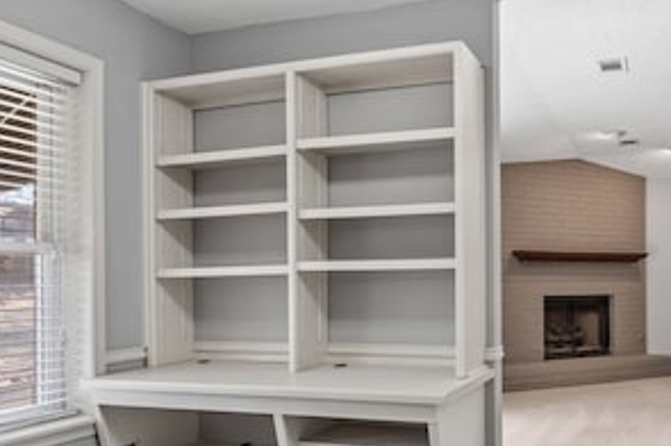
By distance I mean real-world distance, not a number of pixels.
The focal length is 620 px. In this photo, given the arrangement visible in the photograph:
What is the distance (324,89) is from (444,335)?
4.39 ft

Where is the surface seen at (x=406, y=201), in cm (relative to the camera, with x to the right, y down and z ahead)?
(36, -10, 298)

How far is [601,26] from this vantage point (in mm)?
3258

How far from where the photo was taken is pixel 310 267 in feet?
9.40

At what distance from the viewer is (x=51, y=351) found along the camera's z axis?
2909mm

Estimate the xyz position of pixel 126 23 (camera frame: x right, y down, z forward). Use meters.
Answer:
(-0.95, -0.93, 3.31)

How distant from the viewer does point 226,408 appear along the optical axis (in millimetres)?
2595

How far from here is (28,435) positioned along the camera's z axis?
2.65 m

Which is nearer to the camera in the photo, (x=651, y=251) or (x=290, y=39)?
(x=290, y=39)

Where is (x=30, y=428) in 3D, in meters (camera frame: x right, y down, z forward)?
(-1.17, 0.83, 2.69)

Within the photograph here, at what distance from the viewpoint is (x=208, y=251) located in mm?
3512

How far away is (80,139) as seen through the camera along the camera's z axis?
10.1 ft

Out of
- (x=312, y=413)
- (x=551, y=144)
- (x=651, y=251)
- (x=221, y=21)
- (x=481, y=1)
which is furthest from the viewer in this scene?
(x=651, y=251)

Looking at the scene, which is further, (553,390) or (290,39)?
(553,390)

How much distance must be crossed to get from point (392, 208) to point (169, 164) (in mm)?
1222

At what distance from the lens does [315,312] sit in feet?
10.0

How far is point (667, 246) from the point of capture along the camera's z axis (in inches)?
285

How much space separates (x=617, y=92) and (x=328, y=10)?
2.39 m

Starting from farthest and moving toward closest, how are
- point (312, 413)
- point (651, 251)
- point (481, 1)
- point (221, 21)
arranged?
point (651, 251), point (221, 21), point (481, 1), point (312, 413)

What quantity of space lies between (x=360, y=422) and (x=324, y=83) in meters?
1.63

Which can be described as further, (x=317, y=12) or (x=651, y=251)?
(x=651, y=251)

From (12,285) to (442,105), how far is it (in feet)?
6.44

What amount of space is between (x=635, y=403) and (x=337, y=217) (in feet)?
13.5
